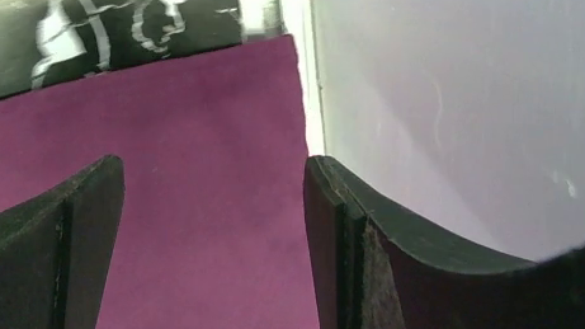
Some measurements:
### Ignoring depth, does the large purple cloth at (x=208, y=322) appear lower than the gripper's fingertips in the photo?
Yes.

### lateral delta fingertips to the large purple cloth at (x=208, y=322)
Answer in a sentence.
The left/right gap between the gripper fingers and the large purple cloth at (x=208, y=322) measures 7 mm to the left.

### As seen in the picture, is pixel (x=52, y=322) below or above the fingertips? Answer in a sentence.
In the picture, pixel (x=52, y=322) is below the fingertips.

